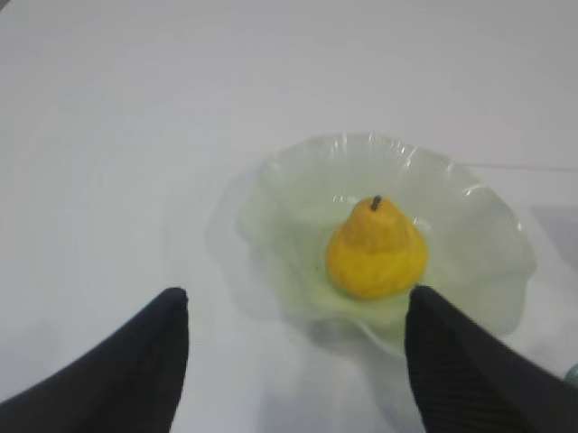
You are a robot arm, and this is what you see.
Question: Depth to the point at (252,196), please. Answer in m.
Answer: 0.340 m

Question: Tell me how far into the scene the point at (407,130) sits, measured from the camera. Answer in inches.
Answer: 20.2 in

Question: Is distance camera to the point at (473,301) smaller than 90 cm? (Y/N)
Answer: Y

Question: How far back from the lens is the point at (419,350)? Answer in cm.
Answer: 10.8 cm

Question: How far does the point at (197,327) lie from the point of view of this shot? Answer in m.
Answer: 0.312 m

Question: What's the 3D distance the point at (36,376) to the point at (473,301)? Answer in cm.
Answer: 31.0 cm

